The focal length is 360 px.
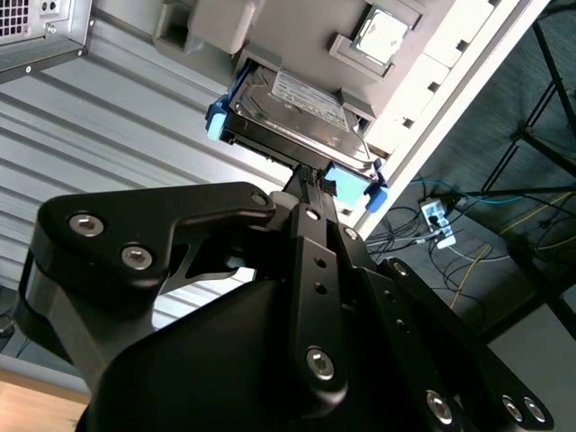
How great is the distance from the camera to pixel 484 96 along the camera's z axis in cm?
112.5

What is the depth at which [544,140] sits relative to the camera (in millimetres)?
1178

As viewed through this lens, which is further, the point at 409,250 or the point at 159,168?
the point at 409,250

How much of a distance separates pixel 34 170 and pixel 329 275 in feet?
1.418

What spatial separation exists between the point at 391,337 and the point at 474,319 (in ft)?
6.047

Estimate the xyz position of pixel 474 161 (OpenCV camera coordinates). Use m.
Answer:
(0.662, -0.186, 1.244)

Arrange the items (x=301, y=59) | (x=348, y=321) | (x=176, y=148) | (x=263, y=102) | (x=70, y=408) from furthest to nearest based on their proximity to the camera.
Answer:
(x=70, y=408)
(x=176, y=148)
(x=301, y=59)
(x=263, y=102)
(x=348, y=321)

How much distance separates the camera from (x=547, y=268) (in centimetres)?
145.2

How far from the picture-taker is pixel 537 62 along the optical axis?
1.063 m

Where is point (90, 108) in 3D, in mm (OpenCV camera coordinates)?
(-199, -107, 358)

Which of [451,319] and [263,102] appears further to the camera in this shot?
[263,102]

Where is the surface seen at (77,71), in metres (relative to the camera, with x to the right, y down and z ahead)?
(-0.200, -0.137, 0.338)

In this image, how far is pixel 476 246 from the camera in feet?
4.667

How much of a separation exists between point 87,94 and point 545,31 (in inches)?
48.45

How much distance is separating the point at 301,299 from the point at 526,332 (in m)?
1.851

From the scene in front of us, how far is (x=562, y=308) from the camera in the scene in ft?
3.681

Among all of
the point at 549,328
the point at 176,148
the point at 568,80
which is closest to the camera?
the point at 176,148

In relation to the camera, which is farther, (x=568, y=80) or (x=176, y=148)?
(x=568, y=80)

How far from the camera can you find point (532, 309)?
1.537 metres

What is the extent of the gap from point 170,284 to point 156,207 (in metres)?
0.021

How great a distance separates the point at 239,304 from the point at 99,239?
3.2 centimetres

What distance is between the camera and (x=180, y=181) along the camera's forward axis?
400 millimetres

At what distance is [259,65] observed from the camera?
0.947 ft
